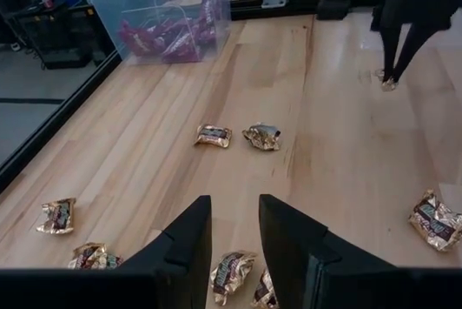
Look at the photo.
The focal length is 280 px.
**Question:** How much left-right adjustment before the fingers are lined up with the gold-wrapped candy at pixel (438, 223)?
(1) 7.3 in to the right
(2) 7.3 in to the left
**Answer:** 1

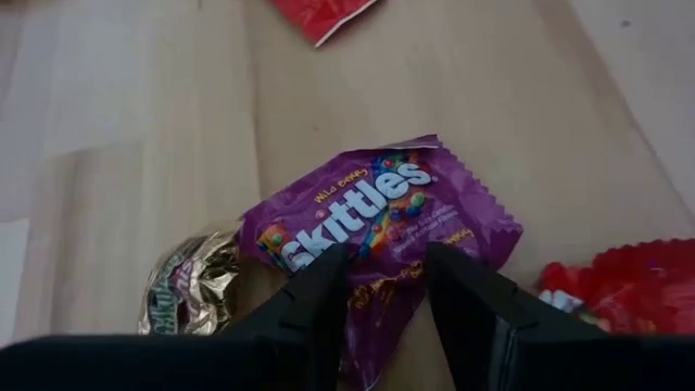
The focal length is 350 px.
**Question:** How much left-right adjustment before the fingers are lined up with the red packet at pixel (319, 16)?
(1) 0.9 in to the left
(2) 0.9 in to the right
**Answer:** 1

